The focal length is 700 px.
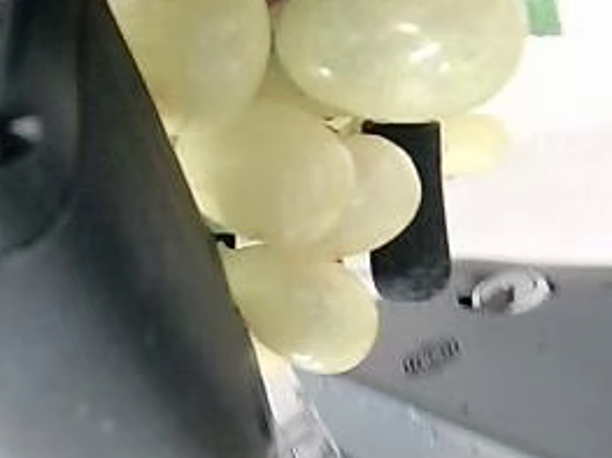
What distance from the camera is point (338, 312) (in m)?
0.116

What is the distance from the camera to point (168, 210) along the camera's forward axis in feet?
0.226

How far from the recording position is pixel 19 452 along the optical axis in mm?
67

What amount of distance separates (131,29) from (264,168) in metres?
0.028

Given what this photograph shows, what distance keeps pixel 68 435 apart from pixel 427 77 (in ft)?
0.220

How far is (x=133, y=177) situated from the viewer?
2.46 inches

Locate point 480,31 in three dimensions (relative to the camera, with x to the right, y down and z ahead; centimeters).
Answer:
(2.3, -2.7, 9.8)

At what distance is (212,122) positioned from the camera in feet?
0.335

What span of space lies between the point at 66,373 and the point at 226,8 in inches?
2.19

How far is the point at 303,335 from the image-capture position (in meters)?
0.115

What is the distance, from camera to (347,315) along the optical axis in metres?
0.117

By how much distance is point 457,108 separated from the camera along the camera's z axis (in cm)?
10.6

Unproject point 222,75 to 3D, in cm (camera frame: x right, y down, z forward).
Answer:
(-1.2, -2.2, 9.8)

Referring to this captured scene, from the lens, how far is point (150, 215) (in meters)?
0.065

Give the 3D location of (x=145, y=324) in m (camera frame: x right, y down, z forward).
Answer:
(-0.015, 0.009, 0.065)
